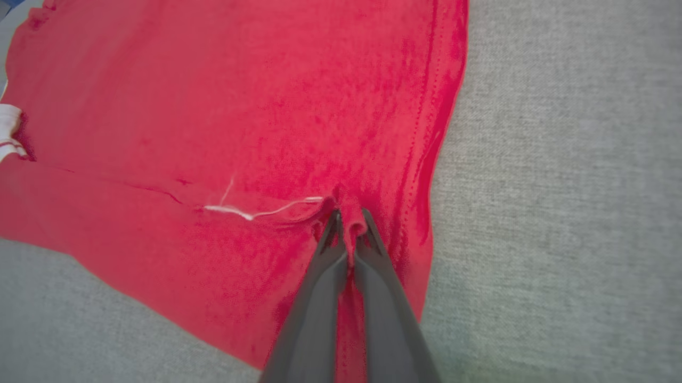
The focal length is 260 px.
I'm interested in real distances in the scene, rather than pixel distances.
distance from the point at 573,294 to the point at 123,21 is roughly 0.28 meters
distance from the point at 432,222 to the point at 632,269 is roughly 0.06 meters
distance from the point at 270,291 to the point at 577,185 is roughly 0.12 meters
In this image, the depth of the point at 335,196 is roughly 0.11 meters.
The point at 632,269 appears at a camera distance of 0.08 meters.
